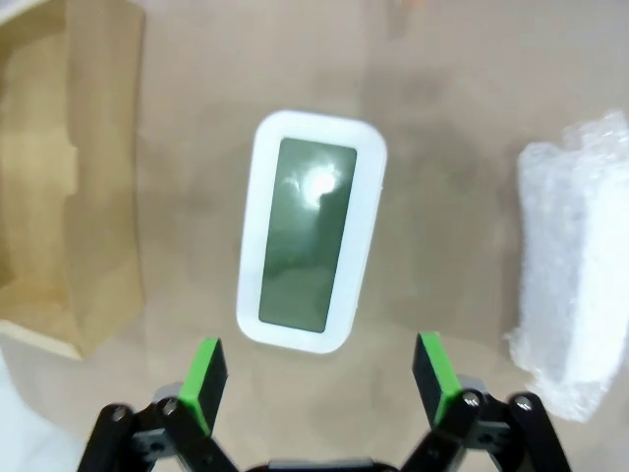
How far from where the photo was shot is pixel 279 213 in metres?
0.190

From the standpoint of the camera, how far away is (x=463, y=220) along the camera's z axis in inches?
8.88

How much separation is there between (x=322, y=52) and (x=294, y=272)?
5.50 inches

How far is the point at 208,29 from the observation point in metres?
0.210

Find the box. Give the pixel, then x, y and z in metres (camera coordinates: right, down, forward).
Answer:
(109, 247), at (-0.141, 0.003, 0.218)

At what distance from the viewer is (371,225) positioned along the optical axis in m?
0.187

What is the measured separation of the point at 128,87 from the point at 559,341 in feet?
1.075

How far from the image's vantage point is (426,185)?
223mm

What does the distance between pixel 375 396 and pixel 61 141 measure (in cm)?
33.9

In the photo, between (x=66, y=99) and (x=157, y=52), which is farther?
(x=157, y=52)

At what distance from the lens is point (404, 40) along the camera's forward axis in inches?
7.85

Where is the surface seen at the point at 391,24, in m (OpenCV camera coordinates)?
(0.049, -0.141, 0.197)

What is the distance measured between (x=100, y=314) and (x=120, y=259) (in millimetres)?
43

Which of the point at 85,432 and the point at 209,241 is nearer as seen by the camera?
the point at 209,241

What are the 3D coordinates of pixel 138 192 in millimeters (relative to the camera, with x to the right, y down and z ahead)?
(-134, -38, 246)

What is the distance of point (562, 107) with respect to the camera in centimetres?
19.5

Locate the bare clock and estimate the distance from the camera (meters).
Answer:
(312,230), 0.191 meters

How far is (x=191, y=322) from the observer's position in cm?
27.0

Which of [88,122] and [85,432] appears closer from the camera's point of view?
[88,122]
